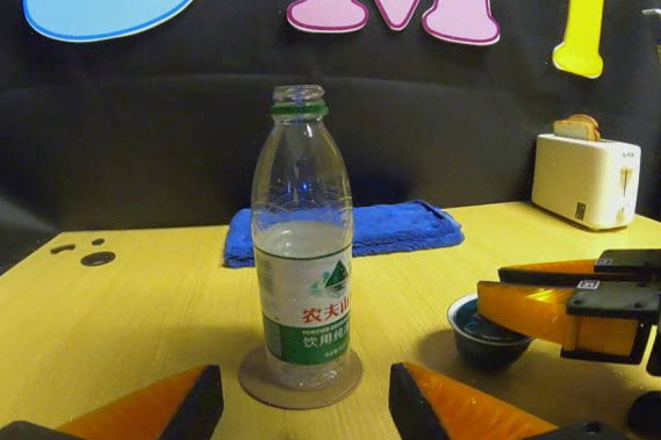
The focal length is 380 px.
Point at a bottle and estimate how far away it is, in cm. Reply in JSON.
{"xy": [299, 192], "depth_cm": 19.8}
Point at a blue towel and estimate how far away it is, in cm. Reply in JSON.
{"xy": [402, 226], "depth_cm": 52.2}
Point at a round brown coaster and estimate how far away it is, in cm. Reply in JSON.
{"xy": [267, 392], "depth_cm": 23.7}
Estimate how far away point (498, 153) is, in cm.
62.6
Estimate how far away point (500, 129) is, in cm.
60.1
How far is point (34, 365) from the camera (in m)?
0.242
